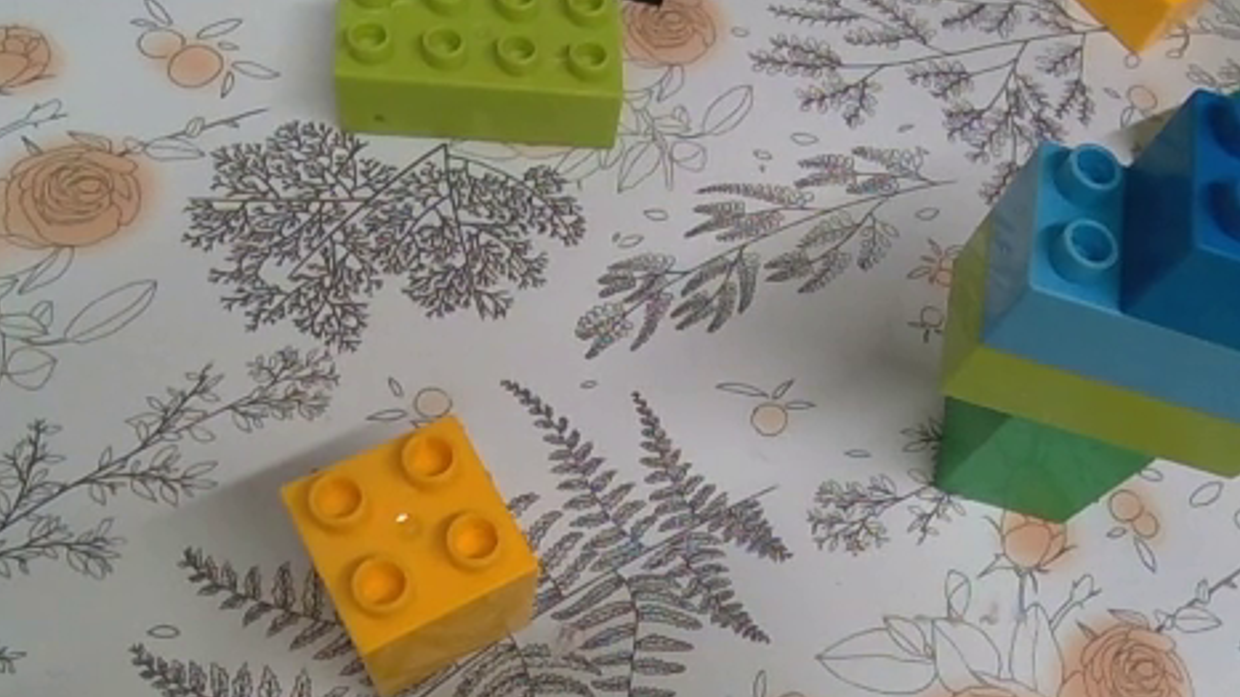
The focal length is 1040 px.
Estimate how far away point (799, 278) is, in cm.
25.0
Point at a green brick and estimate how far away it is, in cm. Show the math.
Pixel: (445, 54)
Endpoints: (337, 46), (621, 67)
Size in pixels = √((621 − 337)² + (67 − 46)²) = 285 px
Physical size ≈ 6.3 cm
Depth = focal length × physical size ÷ size in pixels = 1040 × 6.3 ÷ 285 = 23.0 cm
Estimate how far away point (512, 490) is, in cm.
21.6
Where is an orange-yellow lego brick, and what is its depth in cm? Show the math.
Pixel: (421, 557)
Endpoints: (332, 594), (506, 508)
Size in pixels = √((506 − 332)² + (594 − 508)²) = 194 px
Physical size ≈ 3.1 cm
Depth = focal length × physical size ÷ size in pixels = 1040 × 3.1 ÷ 194 = 16.6 cm
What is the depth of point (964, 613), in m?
0.226
